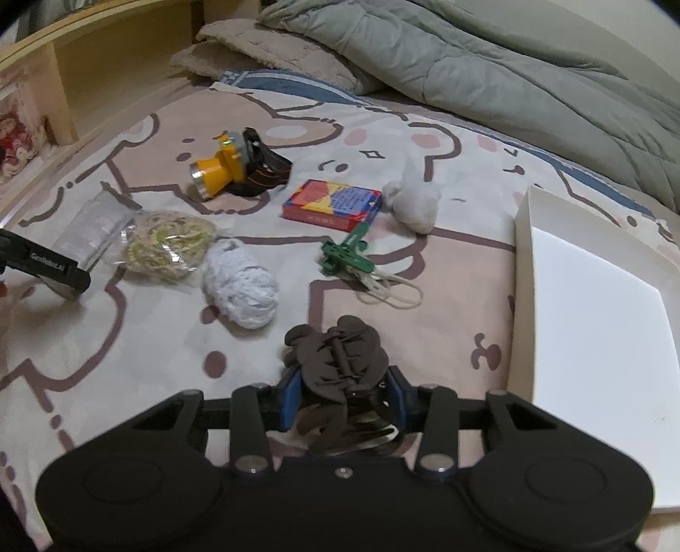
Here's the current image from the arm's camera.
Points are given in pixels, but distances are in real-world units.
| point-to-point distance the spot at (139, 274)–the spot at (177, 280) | 50 mm |
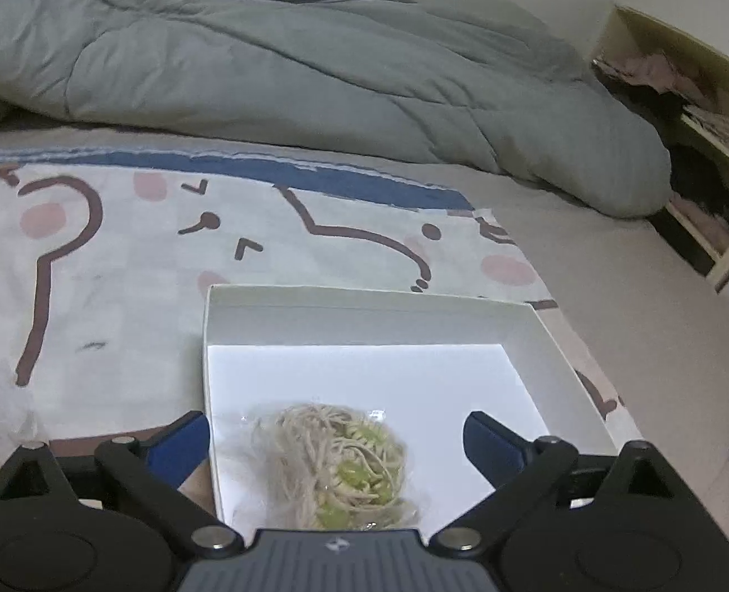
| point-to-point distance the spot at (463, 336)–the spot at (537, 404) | 90 mm |
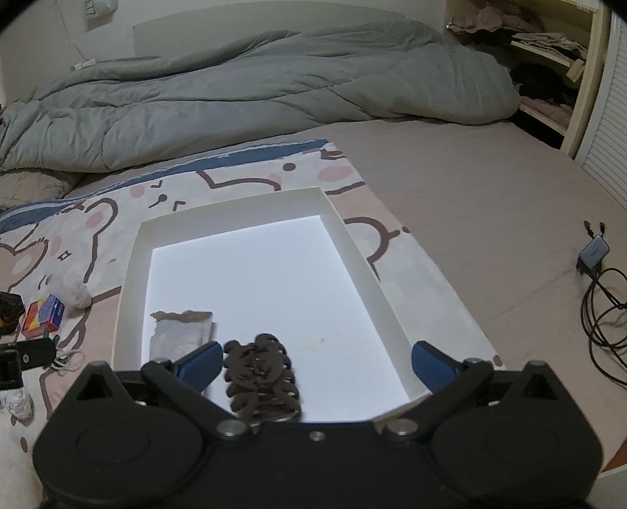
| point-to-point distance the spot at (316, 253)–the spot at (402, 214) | 176 mm |
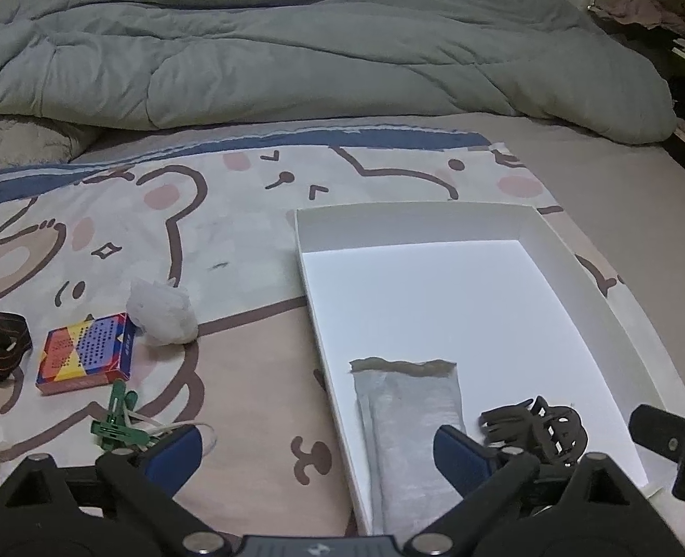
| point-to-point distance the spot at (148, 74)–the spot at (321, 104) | 301 mm |
